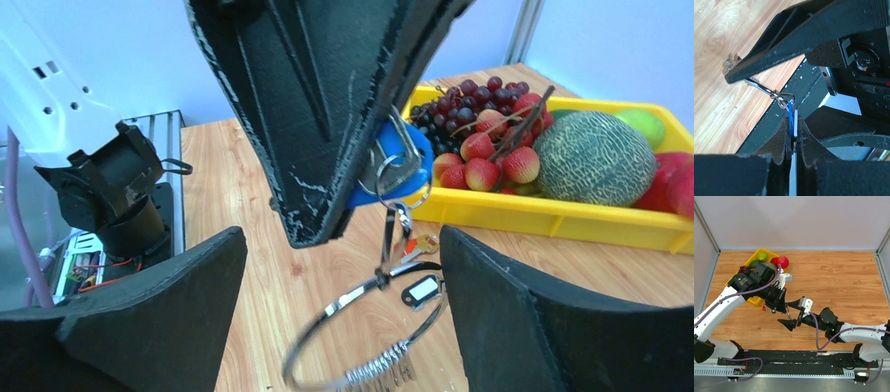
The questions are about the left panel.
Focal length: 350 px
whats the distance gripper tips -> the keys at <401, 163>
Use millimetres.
It's 63 mm.

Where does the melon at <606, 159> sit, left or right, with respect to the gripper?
Right, judging by the image.

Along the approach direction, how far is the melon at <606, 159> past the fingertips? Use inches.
Approximately 6.7 in.

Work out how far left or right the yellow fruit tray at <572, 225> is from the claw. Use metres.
Approximately 0.260 m to the right.

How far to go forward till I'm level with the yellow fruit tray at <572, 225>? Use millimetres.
About 139 mm, forward only.

